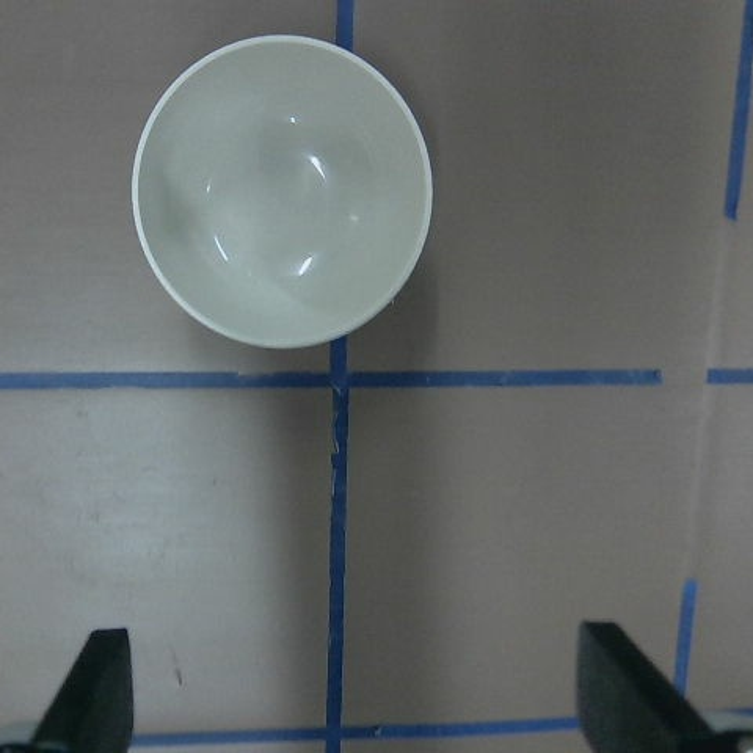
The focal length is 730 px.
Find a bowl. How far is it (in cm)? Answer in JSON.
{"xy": [283, 171], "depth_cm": 42.9}
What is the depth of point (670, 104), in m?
0.435
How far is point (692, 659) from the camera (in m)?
0.502
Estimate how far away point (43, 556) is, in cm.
45.9
